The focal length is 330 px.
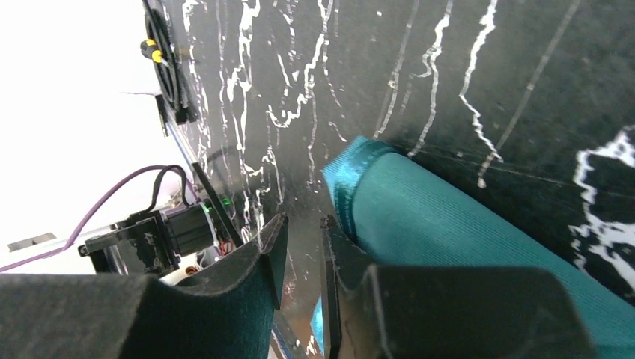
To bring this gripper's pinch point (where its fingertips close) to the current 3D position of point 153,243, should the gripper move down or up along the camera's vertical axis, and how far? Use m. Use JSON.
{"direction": "down", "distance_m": 0.054}

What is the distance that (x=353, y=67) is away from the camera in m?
0.125

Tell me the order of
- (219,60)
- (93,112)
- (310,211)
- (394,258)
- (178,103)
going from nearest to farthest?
(394,258) → (310,211) → (219,60) → (178,103) → (93,112)

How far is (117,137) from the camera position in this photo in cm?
59.8

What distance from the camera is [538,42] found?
0.071 meters

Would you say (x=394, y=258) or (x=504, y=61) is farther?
(x=394, y=258)

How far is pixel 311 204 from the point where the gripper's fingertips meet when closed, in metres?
0.044

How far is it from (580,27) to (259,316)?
0.338 ft

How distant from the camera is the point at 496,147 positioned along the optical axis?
86 millimetres

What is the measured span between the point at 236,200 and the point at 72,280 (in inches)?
12.53

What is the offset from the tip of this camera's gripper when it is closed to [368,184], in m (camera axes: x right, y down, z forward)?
(0.025, -0.017, -0.040)

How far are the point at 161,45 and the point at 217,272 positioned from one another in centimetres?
41.0

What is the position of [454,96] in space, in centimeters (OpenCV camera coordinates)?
(3.9, -2.5, 9.2)

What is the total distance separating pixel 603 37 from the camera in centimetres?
6.2

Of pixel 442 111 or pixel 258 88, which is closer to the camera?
pixel 442 111

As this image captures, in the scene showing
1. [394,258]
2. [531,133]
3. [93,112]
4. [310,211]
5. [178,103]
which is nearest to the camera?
[531,133]

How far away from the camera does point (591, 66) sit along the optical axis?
6.4 centimetres

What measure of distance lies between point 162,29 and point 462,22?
1.398 ft

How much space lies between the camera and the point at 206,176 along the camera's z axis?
45.0cm

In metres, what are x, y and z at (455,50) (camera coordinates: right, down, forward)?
(0.037, -0.036, 0.088)

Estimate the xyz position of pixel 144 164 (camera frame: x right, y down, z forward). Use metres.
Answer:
(-0.358, -0.039, 0.667)

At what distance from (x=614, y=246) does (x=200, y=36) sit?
0.995ft

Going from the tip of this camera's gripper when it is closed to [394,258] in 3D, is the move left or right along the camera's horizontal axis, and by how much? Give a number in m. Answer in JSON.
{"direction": "right", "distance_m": 0.032}

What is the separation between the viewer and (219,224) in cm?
43.3

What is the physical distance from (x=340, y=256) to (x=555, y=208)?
0.056 meters

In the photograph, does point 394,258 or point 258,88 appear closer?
point 394,258

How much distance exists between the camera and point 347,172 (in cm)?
11.4
